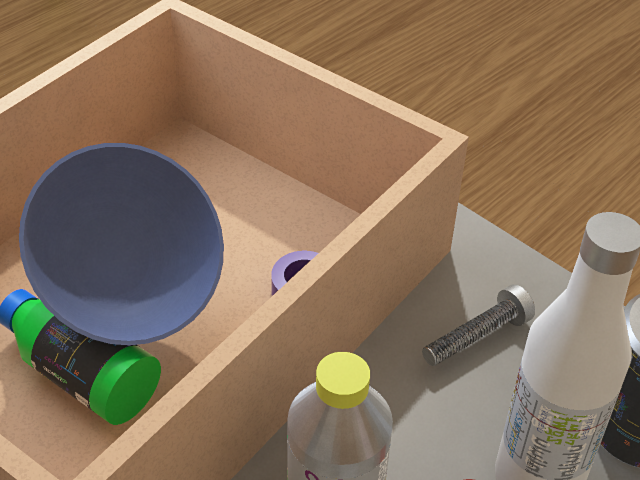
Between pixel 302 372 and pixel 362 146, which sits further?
pixel 362 146

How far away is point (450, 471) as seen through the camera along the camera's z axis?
716 mm

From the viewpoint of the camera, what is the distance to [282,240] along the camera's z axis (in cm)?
86.3

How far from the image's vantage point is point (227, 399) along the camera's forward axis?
2.118ft

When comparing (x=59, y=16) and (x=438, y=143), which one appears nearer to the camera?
(x=438, y=143)

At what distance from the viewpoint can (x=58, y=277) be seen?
734mm

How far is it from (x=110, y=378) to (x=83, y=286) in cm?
7.9

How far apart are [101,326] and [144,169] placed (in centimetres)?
11.7

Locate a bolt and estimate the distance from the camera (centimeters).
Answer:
(483, 324), 78.1 centimeters

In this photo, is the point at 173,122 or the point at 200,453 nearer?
the point at 200,453

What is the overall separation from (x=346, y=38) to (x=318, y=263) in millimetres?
1806

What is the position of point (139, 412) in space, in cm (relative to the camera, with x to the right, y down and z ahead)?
(-12.6, 12.1, 74.0)

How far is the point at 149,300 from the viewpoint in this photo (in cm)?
75.7

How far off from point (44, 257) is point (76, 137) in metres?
0.170

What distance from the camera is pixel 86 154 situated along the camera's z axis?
727 millimetres

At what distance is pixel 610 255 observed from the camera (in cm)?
54.4

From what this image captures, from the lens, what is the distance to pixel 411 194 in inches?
29.08

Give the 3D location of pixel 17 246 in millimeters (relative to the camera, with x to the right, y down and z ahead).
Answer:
(-244, 5, 851)
